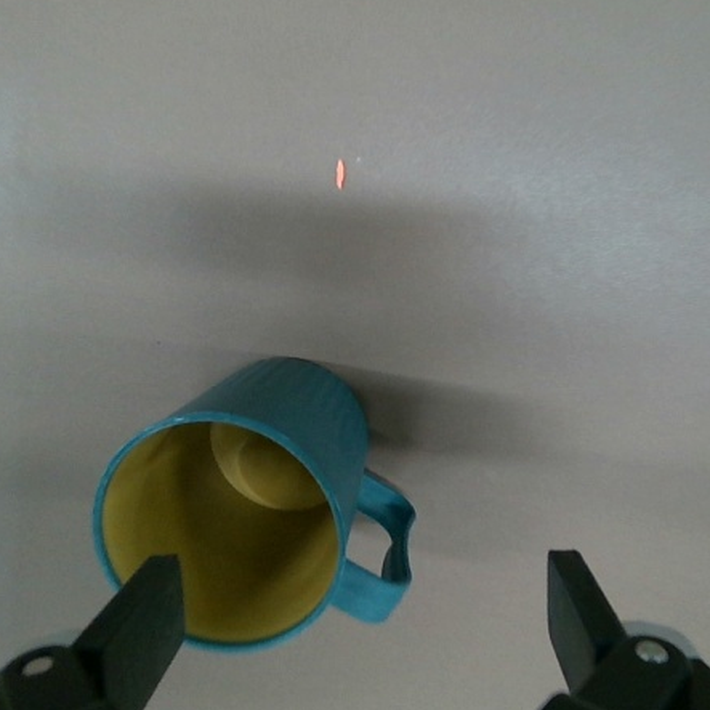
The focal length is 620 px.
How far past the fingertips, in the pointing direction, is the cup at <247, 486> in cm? 13.1
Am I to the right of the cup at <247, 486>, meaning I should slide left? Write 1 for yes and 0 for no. 1
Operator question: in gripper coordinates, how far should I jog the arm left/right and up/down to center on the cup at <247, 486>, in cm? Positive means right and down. [-6.4, 2.7]
